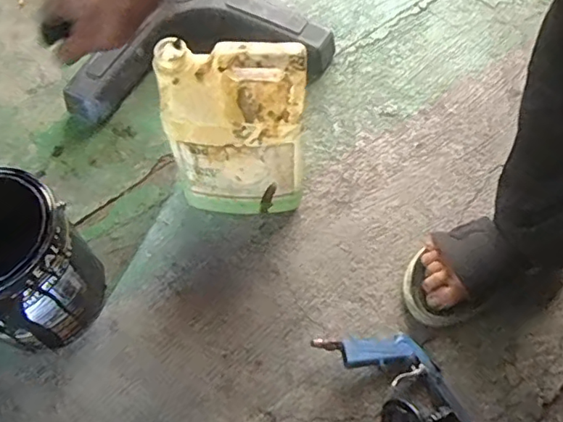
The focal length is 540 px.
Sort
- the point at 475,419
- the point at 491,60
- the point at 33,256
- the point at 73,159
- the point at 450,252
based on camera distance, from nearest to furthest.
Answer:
1. the point at 33,256
2. the point at 475,419
3. the point at 450,252
4. the point at 73,159
5. the point at 491,60

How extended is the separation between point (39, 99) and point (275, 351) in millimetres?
595

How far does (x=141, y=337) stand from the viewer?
0.72 meters

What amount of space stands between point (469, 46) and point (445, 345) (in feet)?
1.91

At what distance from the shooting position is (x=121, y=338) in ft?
2.37

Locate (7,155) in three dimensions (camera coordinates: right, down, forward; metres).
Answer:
(-0.444, -0.090, 0.869)

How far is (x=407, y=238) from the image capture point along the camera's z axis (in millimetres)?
800

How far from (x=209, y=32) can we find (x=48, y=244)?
0.50 meters

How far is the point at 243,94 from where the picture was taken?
643 mm

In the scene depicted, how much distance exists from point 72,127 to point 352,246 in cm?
50.4

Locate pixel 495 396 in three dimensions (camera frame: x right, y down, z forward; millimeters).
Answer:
(276, 241, 696)

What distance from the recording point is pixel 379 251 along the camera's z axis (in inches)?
31.17

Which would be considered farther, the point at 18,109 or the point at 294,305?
the point at 18,109

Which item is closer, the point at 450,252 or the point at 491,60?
the point at 450,252

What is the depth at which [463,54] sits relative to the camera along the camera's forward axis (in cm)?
99.6

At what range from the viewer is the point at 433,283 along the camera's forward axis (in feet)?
2.42

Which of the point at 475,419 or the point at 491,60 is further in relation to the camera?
the point at 491,60

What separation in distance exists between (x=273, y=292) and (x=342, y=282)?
0.10 meters

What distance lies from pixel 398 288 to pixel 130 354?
0.38 meters

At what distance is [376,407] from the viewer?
0.68 metres

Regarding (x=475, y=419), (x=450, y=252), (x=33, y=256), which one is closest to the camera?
(x=33, y=256)

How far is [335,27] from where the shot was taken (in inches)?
39.98

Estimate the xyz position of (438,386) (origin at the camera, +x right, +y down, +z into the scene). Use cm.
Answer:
(20.0, 22.4, 68.5)
